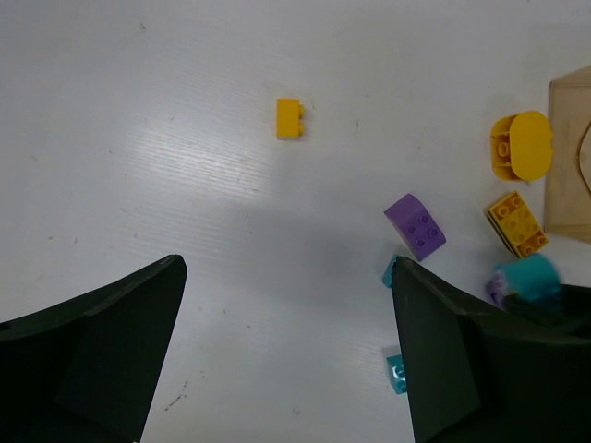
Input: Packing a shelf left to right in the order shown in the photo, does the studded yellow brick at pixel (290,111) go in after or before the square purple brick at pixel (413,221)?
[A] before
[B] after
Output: A
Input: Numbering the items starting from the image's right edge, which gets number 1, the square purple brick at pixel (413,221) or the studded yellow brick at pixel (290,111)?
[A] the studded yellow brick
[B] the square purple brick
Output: B
